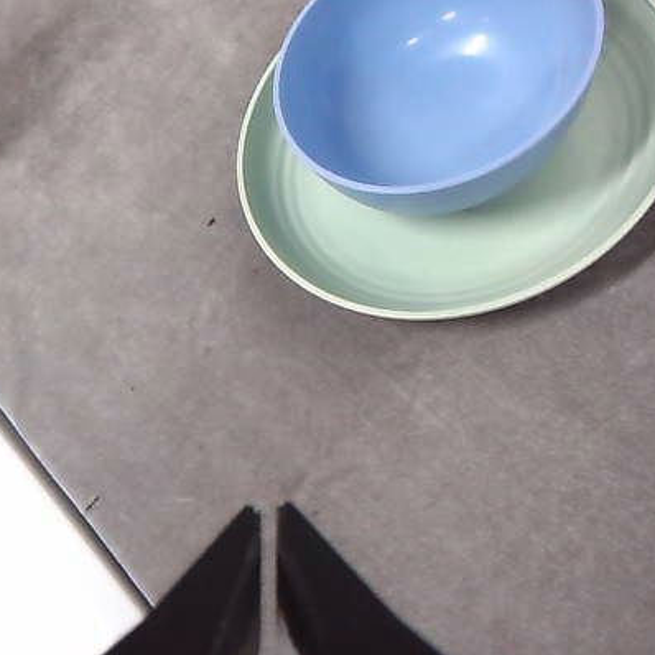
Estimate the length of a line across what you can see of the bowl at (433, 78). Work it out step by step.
Real size ≈ 13.3 cm
Opposite edges: (275, 86), (588, 86)
Apparent size = 588 − 275 = 313 px
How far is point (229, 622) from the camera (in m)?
0.08
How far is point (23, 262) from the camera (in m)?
0.44
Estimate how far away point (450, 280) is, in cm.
32.9
